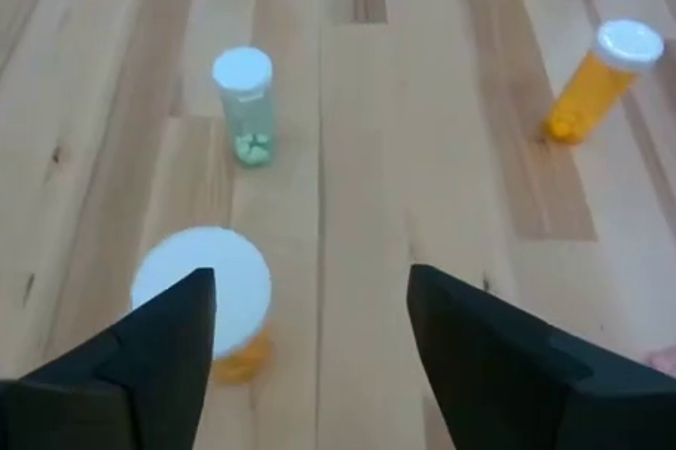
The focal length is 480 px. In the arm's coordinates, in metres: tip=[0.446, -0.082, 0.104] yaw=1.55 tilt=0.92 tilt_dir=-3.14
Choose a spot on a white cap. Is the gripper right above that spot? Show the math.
White cap: at (628, 45)
Where the gripper would land: (301, 389)
Offset right in the picture ≈ 0.146 m
Offset up in the picture ≈ 0.129 m
Picture right, in the arm's axes = (cos(yaw), sin(yaw)) = (cos(1.55), sin(1.55)) = (0.021, 1.000)
Picture up, in the arm's axes = (-sin(yaw), cos(yaw)) = (-1.000, 0.021)
Move = offset right × picture right + offset up × picture up = 0.146 × (0.021, 1.000) + 0.129 × (-1.000, 0.021) = (-0.126, 0.149) m
New position = tip + move = (0.446, -0.082) + (-0.126, 0.149) = (0.320, 0.067) m
Distance to move = √((-0.126)² + 0.149²) = 0.195 m
Lined up (within 0.02 m)? 0.195 ≥ 0.02, so no
